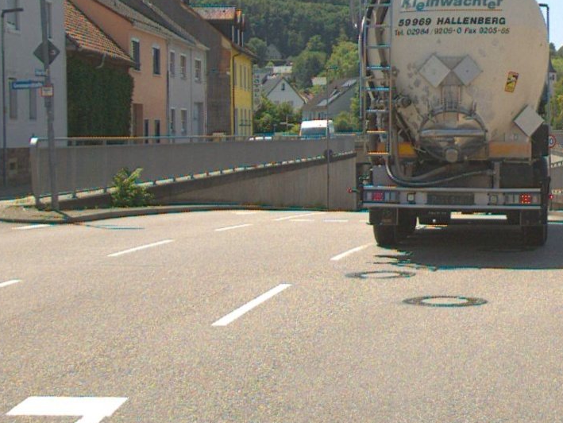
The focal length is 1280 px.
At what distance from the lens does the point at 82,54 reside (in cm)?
5236

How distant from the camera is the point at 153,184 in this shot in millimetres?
37513

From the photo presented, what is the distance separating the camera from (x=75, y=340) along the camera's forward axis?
982cm

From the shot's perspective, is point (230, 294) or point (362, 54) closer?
point (230, 294)

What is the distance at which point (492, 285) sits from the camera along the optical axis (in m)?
13.2

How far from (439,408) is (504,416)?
0.38 meters

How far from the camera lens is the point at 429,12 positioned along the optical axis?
15789mm

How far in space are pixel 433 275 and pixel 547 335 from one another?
4554mm

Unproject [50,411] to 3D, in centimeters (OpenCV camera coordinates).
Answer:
(-126, 105, 744)

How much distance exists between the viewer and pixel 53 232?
74.4 ft

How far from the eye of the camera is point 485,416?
7111mm

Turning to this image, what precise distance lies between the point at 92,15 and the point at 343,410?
55.9 meters

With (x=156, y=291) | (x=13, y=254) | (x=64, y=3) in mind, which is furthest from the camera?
(x=64, y=3)

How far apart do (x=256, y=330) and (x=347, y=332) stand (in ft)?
2.44

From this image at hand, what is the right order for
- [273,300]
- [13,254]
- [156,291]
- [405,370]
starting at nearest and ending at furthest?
[405,370]
[273,300]
[156,291]
[13,254]

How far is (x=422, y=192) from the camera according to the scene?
52.0ft

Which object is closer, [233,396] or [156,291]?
[233,396]

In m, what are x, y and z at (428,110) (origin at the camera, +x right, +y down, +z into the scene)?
(1.82, -1.19, 15.86)

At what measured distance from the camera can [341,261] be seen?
16041 millimetres

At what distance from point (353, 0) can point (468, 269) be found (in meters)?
3.60

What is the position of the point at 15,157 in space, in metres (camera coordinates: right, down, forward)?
(-8.68, -1.75, 43.90)

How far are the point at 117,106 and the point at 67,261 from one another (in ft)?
135

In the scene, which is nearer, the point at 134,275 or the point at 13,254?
the point at 134,275
